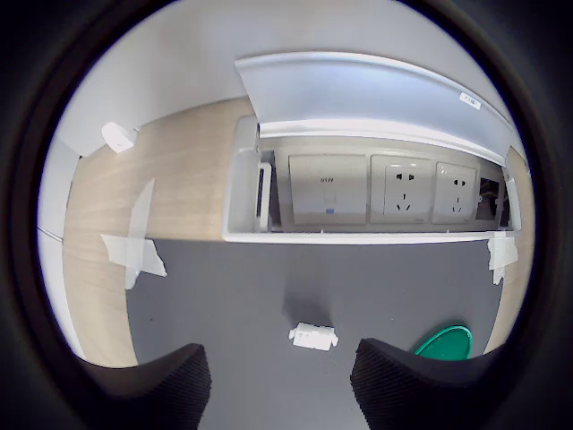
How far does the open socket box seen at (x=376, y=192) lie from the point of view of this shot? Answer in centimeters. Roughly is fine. 27 centimeters
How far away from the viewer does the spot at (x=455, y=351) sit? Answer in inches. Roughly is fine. 5 inches
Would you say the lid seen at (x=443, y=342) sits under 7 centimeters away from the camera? No
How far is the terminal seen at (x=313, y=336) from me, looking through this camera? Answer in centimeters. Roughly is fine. 14 centimeters
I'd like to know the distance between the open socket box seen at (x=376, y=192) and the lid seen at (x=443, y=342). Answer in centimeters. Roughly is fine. 19 centimeters
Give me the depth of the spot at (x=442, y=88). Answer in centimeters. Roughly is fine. 12 centimeters
